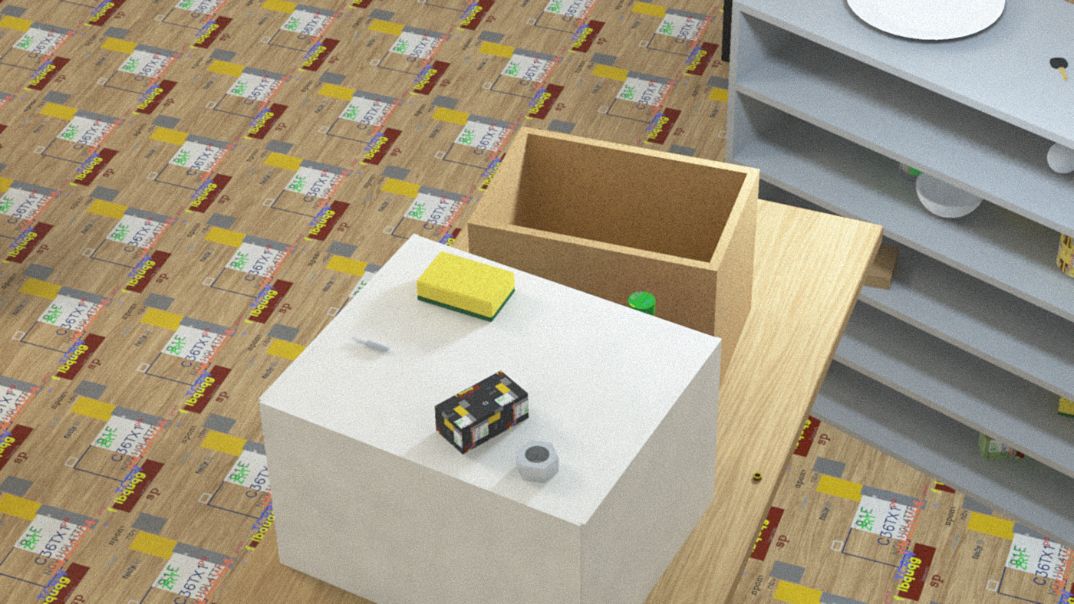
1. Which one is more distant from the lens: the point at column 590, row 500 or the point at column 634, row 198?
The point at column 634, row 198.
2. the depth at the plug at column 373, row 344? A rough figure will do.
About 8 ft.
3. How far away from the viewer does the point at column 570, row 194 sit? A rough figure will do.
About 9 ft.
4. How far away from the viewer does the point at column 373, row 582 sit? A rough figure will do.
About 8 ft.
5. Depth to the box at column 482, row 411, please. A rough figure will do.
About 8 ft.
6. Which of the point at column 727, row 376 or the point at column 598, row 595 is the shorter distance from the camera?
The point at column 598, row 595.
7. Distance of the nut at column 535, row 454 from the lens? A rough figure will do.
About 7 ft.
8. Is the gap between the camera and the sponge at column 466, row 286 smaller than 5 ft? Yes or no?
No.
